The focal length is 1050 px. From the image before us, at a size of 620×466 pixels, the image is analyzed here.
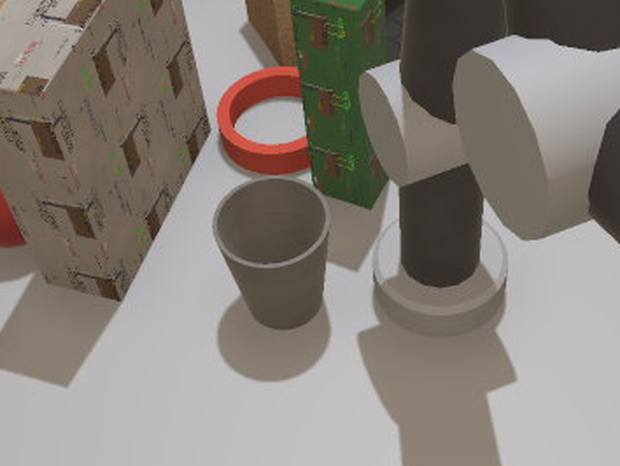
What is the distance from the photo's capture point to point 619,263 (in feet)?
2.420

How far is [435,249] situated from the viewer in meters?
0.664

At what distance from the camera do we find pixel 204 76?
891 millimetres

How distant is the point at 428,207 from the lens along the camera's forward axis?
63.3 centimetres

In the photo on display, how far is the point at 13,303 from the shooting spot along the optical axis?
75.9 cm

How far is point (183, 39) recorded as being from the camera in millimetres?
761

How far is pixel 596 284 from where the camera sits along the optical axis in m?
0.728

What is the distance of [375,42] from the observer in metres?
0.680
